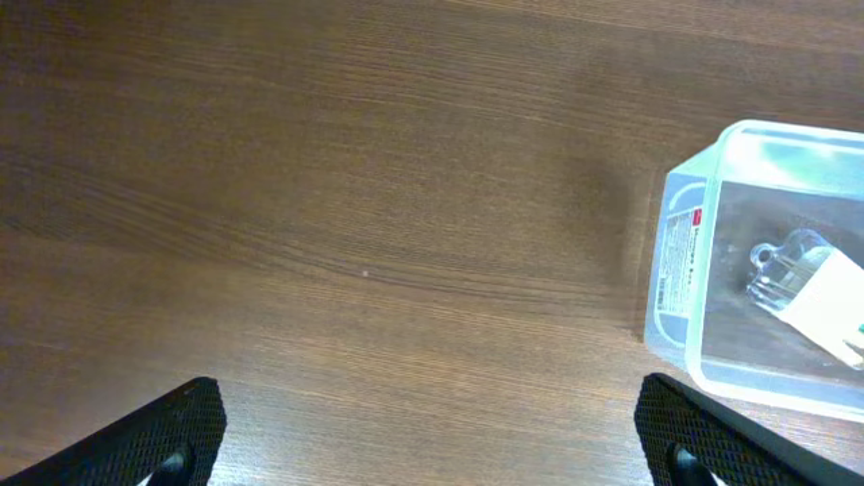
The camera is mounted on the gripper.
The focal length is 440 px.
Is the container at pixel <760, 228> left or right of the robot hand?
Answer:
right
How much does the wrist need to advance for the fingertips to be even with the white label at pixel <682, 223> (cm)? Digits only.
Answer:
23.5
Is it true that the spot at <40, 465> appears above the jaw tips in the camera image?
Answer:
no
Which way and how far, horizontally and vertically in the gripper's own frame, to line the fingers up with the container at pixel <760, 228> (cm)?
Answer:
28.9 right, 8.4 down
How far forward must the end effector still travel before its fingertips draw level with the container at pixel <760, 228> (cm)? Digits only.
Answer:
28.1
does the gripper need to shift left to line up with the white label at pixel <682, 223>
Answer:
no
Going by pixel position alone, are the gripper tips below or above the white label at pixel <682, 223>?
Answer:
below
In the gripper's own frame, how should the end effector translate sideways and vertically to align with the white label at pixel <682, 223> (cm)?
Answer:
18.9 right, 5.9 down
